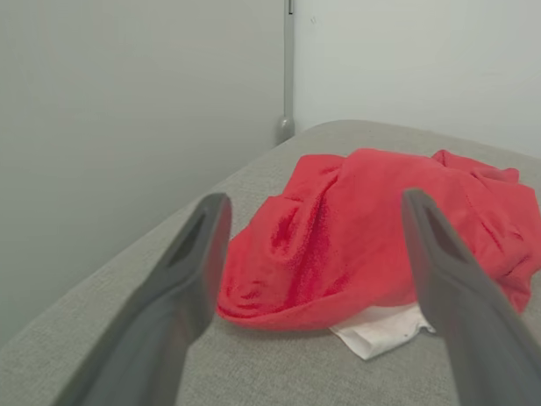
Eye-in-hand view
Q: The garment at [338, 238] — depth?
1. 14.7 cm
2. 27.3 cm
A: 2. 27.3 cm
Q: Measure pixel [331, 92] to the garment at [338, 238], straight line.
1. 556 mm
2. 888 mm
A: 1. 556 mm
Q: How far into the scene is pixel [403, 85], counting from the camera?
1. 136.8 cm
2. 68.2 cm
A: 2. 68.2 cm
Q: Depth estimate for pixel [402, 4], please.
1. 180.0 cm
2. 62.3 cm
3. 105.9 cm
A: 2. 62.3 cm
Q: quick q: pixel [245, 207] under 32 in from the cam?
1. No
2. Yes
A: 2. Yes
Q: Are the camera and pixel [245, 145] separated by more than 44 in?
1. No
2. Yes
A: 1. No
